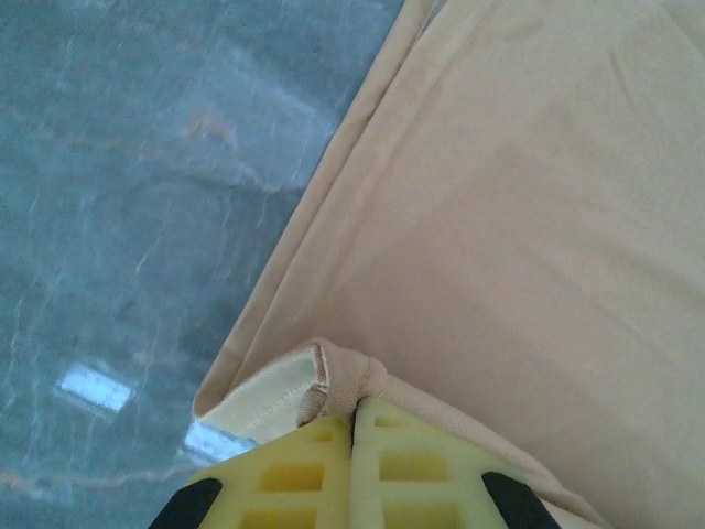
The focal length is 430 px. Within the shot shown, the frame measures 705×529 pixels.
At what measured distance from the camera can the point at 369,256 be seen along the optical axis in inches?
6.82

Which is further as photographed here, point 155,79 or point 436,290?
point 436,290

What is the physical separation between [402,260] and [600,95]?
0.11 metres

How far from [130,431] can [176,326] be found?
4.5cm

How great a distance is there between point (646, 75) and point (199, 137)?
18.9 cm

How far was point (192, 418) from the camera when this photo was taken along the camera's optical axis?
168 mm

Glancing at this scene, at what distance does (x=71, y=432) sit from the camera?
0.525 ft

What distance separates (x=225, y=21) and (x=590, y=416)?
9.07 inches

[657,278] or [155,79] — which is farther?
[657,278]

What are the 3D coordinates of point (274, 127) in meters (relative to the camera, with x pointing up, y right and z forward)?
(0.051, -0.027, 0.160)

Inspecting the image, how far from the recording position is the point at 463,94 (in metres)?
0.17

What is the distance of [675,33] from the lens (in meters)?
0.19

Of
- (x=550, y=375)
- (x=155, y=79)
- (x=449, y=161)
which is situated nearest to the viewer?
(x=155, y=79)

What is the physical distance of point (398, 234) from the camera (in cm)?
17.4

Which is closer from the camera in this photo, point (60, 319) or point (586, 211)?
point (60, 319)

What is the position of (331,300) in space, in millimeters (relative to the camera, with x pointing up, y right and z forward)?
(-14, -6, 172)

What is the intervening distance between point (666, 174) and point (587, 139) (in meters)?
0.04

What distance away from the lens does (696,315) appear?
20.9 centimetres

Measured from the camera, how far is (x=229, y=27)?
152 mm

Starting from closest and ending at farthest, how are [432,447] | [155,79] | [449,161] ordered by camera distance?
[432,447] < [155,79] < [449,161]

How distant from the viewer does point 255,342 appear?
16.9 cm

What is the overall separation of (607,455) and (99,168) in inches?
10.07

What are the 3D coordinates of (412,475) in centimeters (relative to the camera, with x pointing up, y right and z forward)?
(-3.3, 1.0, 6.7)
